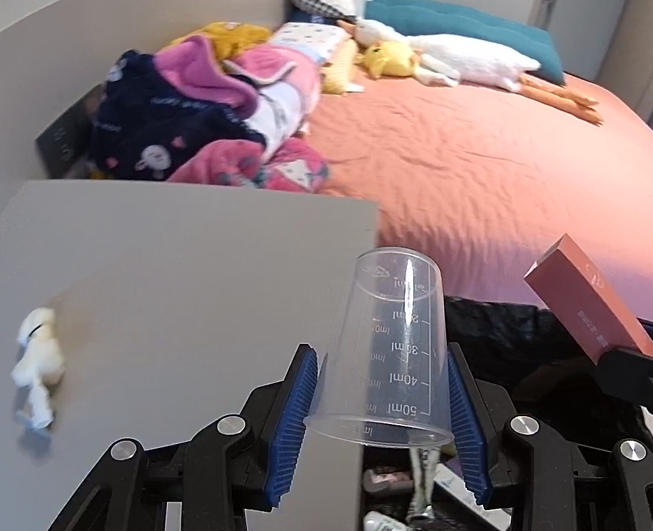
orange sheet pixel = 499,180
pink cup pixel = Not in the image.
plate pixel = Not in view.
pixel 405,436 or pixel 229,298 farther away = Pixel 229,298.
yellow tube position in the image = No yellow tube in view.
